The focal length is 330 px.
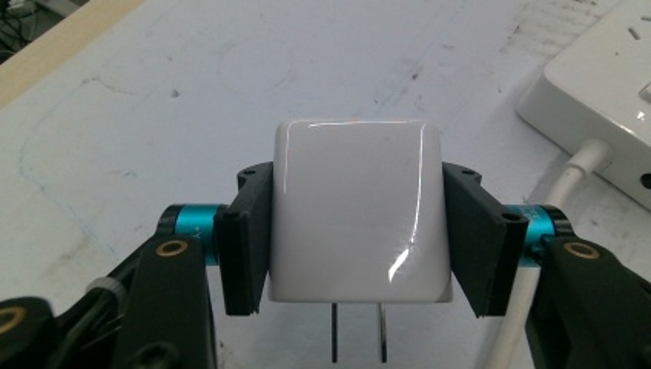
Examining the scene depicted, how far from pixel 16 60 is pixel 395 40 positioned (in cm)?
29.4

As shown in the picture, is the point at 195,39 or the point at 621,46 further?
the point at 195,39

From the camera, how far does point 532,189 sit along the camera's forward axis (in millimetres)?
165

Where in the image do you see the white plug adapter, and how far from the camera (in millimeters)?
(356, 211), 77 millimeters

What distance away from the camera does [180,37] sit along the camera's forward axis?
23.3cm

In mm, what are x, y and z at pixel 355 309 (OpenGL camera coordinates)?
(13, -56, -149)

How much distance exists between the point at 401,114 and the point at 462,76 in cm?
4.6

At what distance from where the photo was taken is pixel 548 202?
5.77 inches

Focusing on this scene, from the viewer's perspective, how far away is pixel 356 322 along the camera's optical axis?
147 mm

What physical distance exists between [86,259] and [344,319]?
0.136 m

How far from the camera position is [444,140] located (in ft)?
0.591

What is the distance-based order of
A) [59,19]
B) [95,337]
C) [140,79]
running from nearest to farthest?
[95,337] → [140,79] → [59,19]

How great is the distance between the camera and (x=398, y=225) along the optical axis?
0.077 meters

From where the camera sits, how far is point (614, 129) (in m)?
0.144

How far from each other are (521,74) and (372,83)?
0.087 metres

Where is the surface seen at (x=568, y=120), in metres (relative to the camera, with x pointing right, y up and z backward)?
(0.116, 0.030, -0.158)

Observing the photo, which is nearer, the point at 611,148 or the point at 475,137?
the point at 611,148

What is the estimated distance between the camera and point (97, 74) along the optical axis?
0.225 meters
